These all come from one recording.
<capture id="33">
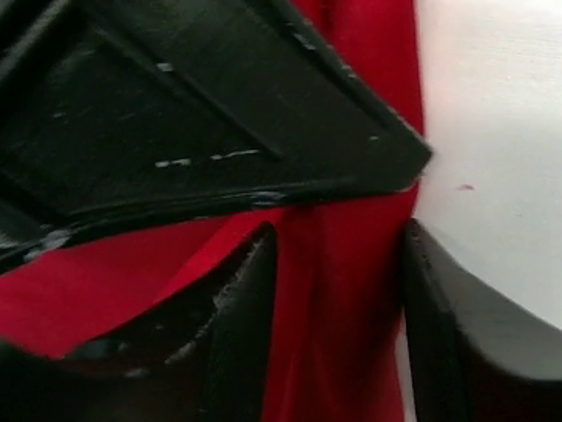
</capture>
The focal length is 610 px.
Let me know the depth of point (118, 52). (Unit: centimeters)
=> Around 10 cm.
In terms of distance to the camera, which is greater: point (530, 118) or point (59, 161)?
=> Point (530, 118).
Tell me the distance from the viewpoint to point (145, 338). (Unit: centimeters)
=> Around 8 cm.
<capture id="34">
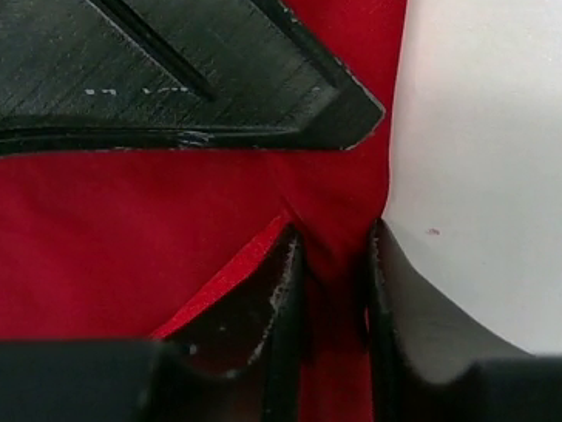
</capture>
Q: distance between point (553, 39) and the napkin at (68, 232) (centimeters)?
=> Around 17 cm.
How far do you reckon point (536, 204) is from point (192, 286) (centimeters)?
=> Around 10 cm.
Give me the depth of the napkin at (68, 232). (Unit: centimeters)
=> Around 22 cm.
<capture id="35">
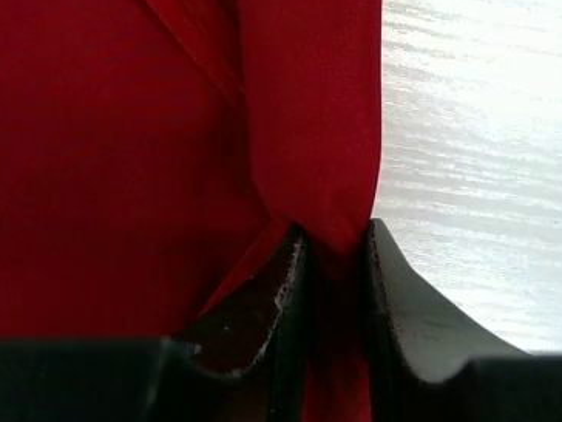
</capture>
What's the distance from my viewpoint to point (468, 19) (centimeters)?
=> Around 15 cm.
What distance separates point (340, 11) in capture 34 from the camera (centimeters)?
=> Around 14 cm.
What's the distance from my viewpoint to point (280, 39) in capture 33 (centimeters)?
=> Around 11 cm.
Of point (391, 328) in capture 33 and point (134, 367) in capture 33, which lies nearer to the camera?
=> Point (134, 367) in capture 33.
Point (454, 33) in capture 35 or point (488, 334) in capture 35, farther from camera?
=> Point (454, 33) in capture 35.
